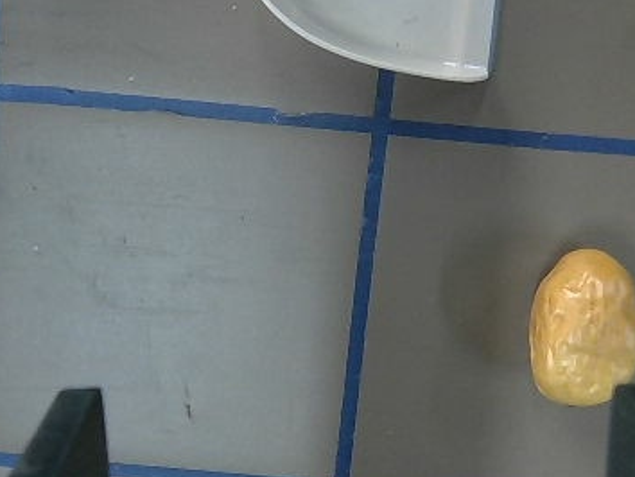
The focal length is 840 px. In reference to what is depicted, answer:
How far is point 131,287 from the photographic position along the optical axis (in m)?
0.523

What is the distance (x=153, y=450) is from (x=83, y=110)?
8.70 inches

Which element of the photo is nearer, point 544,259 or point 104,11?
point 104,11

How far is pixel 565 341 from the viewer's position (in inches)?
18.92

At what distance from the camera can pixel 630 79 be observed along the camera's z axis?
50.6 cm

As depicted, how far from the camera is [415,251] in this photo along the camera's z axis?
522 millimetres

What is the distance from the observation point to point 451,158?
1.681 feet

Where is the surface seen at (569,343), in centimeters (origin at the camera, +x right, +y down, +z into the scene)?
(14.2, 5.9, 48.0)

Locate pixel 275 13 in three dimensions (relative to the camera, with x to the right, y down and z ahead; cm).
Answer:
(-2.5, -13.2, 48.6)

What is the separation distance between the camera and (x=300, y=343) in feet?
1.744

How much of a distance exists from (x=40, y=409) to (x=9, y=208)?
0.428 feet

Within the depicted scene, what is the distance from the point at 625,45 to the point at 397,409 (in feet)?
0.865

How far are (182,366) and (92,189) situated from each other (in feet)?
0.410

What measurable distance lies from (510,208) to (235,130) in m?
0.175

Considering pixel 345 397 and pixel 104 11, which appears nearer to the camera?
pixel 104 11

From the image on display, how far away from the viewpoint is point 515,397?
0.541m

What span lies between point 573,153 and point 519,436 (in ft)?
0.602

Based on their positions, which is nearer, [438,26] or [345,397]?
[438,26]

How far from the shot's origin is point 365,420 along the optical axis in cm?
54.2

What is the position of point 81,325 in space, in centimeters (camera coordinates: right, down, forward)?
(-14.8, 5.5, 52.7)

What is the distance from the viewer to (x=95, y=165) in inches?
20.04
